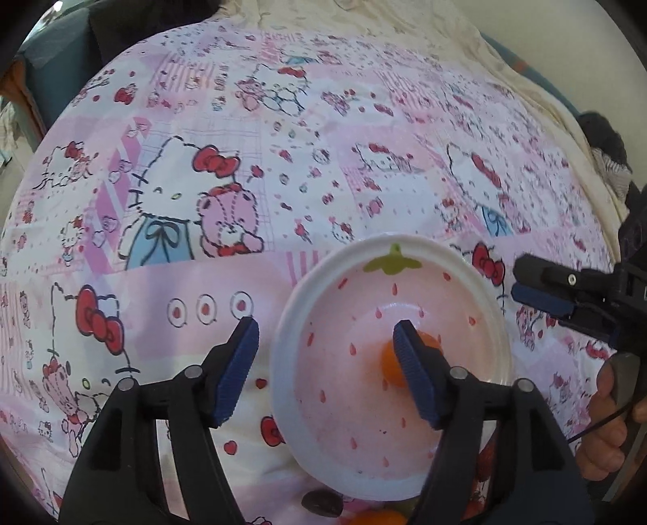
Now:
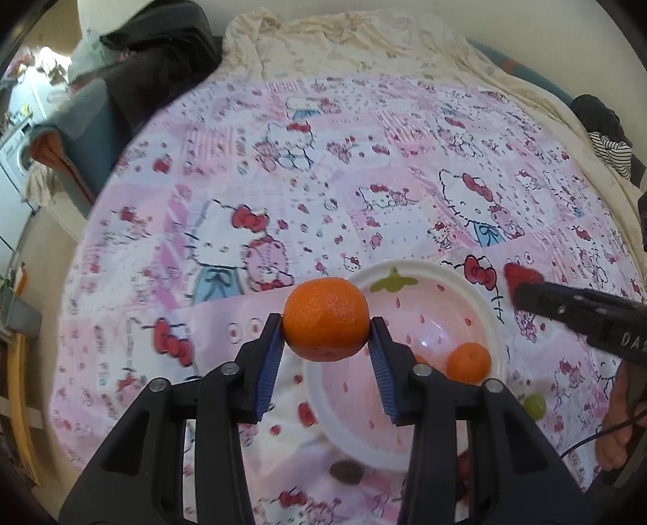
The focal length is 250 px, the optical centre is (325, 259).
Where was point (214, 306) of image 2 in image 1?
[153, 273]
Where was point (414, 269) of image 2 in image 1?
[419, 250]
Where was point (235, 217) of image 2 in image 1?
[198, 158]
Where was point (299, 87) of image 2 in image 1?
[297, 39]
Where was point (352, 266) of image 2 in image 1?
[343, 235]
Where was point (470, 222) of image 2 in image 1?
[478, 206]
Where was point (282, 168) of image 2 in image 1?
[266, 108]
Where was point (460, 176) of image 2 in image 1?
[469, 154]
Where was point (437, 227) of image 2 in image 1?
[445, 203]
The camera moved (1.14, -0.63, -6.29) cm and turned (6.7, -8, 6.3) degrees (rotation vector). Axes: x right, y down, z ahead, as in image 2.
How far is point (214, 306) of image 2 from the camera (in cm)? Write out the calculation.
Same point in image 1: (153, 273)
Lens distortion: too large to triangulate
Estimated depth ~ 20.7 cm
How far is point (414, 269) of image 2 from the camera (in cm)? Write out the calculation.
Same point in image 1: (419, 250)
Lens distortion: small
With the camera's turn undone = (419, 250) rotated by (-6.7, 8, -6.3) degrees = (461, 267)
Shift in x = 461 - 414 = 47 px
Pixels from centre = 461 - 325 = 136 px
Depth = (focal length * move right - pixels from centre * move ahead) / shift = (250 * 1.14 - 136 * (-6.29)) / 47 = (285 - (-855.44)) / 47 = 1140.44 / 47 = 24.3 cm
